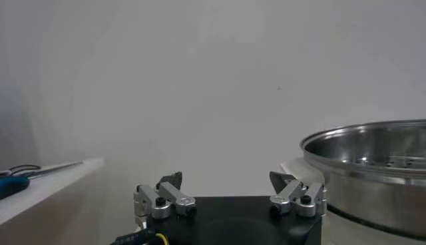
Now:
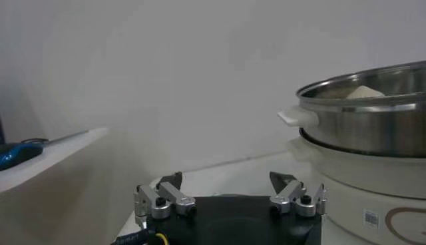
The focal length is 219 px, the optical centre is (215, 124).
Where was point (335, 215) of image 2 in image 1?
out of view
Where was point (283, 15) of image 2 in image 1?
[290, 60]
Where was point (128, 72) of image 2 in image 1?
[132, 105]
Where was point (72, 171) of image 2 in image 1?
[63, 200]
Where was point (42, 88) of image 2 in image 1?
[46, 114]
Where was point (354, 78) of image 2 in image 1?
[362, 130]
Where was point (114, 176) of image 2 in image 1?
[106, 210]
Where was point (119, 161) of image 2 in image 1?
[113, 194]
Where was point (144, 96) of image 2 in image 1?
[146, 129]
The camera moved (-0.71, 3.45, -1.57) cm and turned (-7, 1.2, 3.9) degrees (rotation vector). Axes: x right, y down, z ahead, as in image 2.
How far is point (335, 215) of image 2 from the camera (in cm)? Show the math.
Same point in image 1: out of view, so can't triangulate
Depth ≈ 34.5 cm
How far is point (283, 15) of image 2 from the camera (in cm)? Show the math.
Same point in image 1: (290, 60)
Lens distortion: small
Without the rotation = (290, 60) rotated by (7, -1.2, -3.9) degrees = (283, 25)
Shift in y = 25 - 15 = 10 px
Pixels from centre = 25 - 124 = -99 px
Depth = (focal length × move down - pixels from centre × move ahead) / shift = (219 × 3.45 - (-99) × (-1.57)) / 10 = (755.55 - 155.43) / 10 = 600.12 / 10 = 60.0 cm
